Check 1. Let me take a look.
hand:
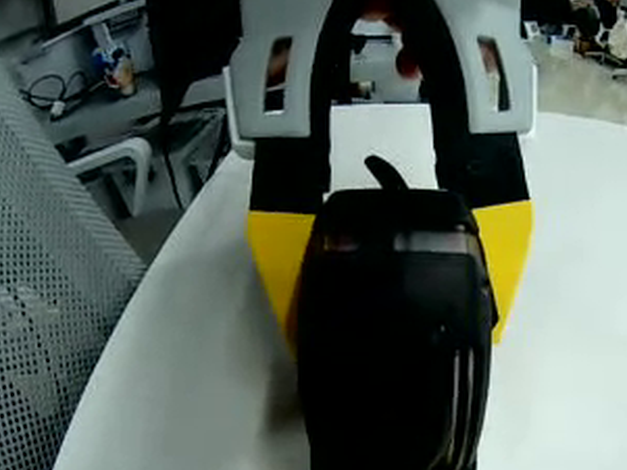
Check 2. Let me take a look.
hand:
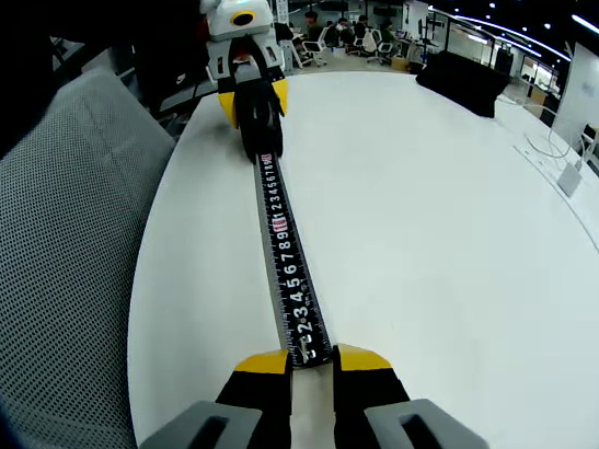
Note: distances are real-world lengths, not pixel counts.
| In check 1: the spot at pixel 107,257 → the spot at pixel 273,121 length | 15.8 centimeters. |
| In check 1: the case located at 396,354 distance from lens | 8.3 centimeters. |
